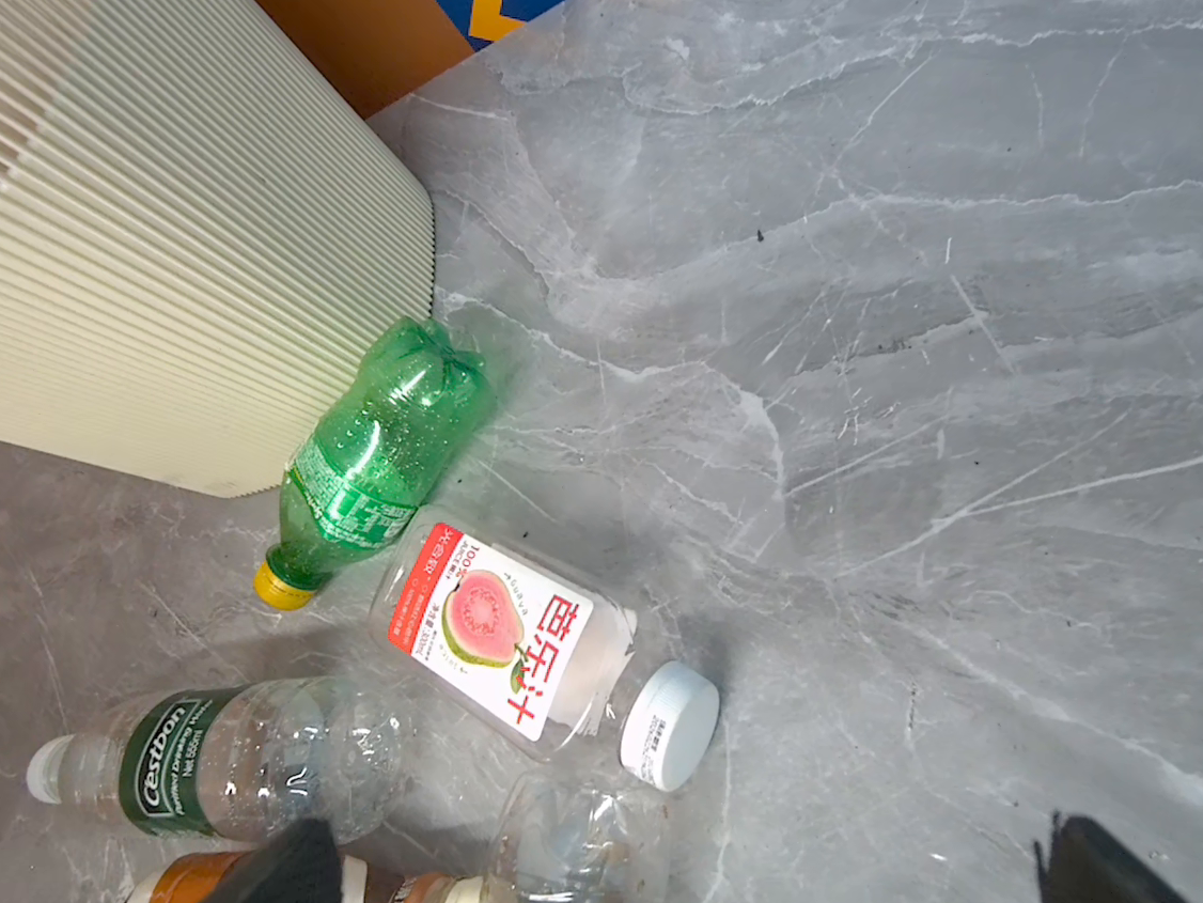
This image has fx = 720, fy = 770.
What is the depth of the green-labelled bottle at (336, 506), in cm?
36.2
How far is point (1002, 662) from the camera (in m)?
0.250
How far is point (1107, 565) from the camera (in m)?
0.246
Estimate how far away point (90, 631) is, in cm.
47.7
